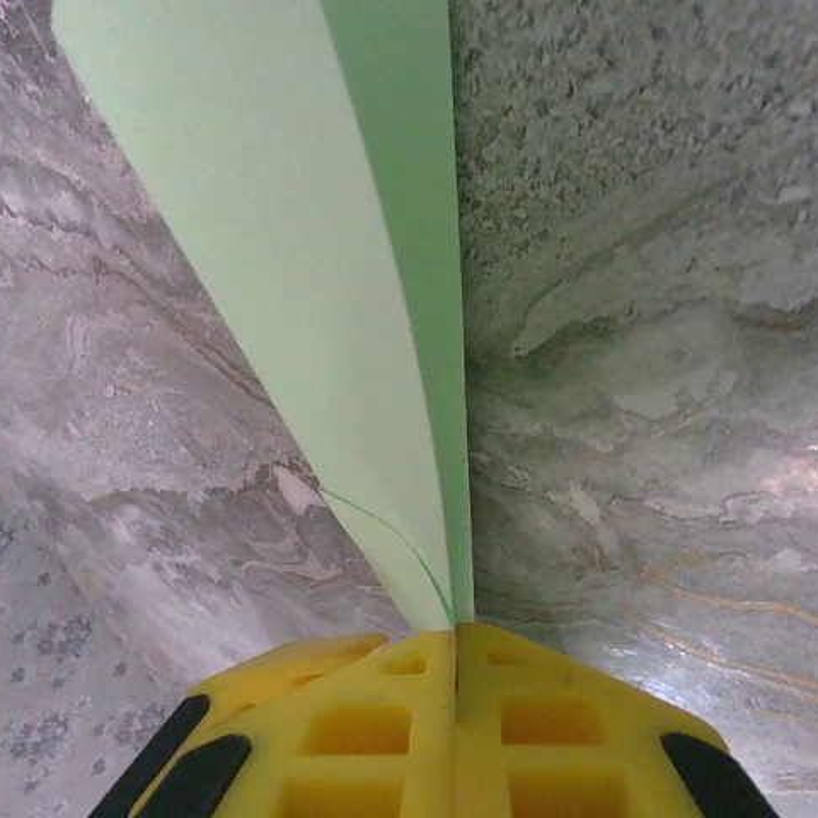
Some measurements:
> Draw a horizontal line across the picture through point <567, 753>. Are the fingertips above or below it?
Above.
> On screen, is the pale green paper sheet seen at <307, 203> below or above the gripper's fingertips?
Above.
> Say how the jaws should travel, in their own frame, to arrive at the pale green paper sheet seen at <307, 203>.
2.4 cm left / 5.6 cm up / 4.5 cm forward.
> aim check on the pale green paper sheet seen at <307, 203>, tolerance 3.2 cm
No.
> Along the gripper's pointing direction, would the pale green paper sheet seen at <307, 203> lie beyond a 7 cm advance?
No.
